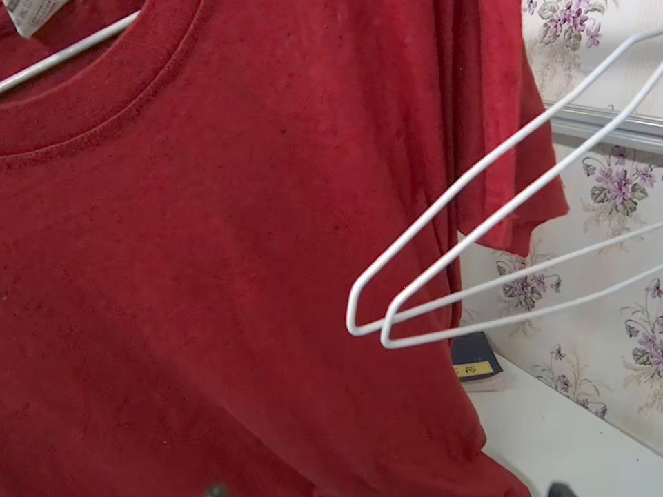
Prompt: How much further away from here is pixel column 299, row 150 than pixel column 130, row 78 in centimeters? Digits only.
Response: 4.1

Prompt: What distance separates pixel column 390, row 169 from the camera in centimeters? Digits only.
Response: 29.3

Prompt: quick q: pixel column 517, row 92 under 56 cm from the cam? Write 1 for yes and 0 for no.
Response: 1

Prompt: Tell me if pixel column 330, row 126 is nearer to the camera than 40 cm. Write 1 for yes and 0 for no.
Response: 1

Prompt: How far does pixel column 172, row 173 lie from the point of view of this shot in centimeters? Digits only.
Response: 26.0

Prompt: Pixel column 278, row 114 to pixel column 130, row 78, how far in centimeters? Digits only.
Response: 7.3

